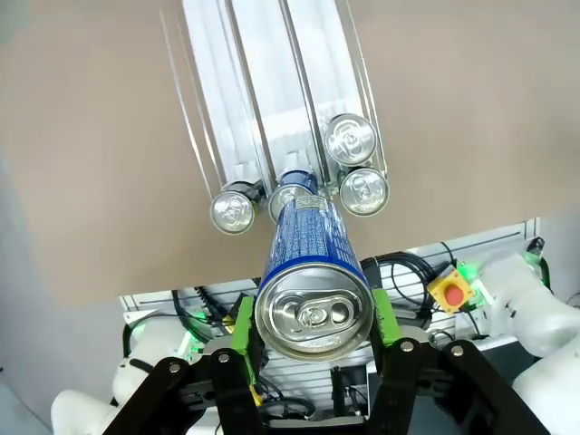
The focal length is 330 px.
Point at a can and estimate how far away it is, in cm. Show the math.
Pixel: (314, 307)
Opposite edges: (266, 266), (371, 296)
Size in the image = √((371 − 266)² + (296 − 266)²) = 109 px
Real size ≈ 4.4 cm
Distance = focal length × real size / size in the image = 330 × 4.4 / 109 = 13.3 cm
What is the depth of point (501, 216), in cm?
46.3
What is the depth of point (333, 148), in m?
0.32
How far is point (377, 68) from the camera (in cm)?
41.2
